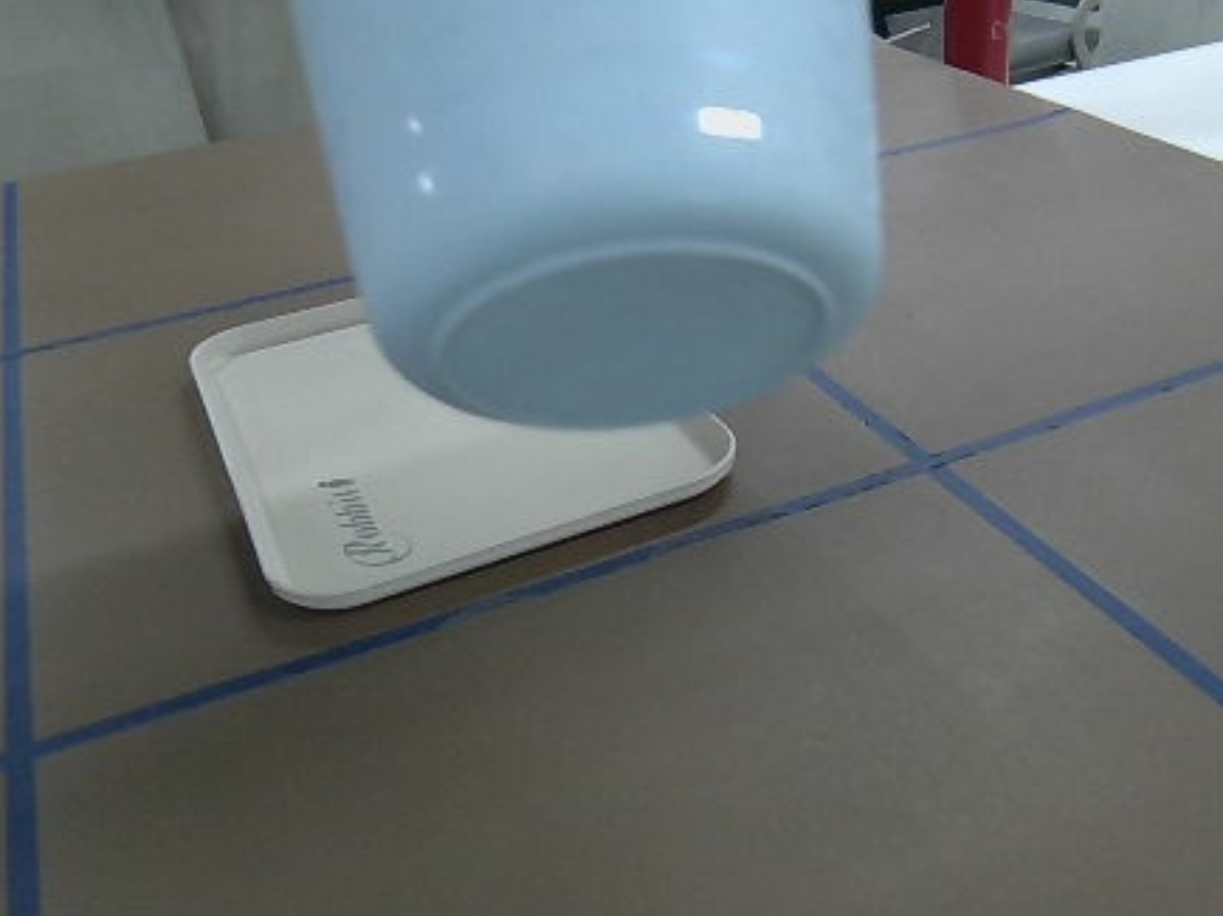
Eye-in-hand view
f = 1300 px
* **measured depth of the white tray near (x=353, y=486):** 628 millimetres
